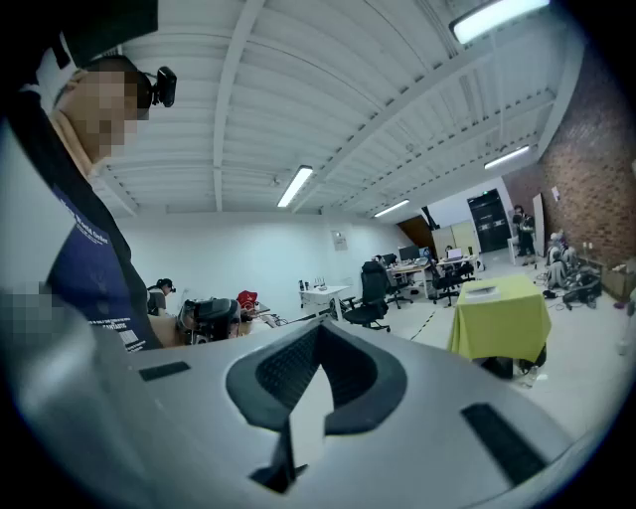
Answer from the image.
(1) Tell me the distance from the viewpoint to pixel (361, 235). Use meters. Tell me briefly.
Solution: The z-distance from the camera to pixel (361, 235) is 4.889 meters.
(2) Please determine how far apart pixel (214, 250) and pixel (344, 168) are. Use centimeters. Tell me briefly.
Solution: The 3D distance between pixel (214, 250) and pixel (344, 168) comes to 316.3 centimeters.
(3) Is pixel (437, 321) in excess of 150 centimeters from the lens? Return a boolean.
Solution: true
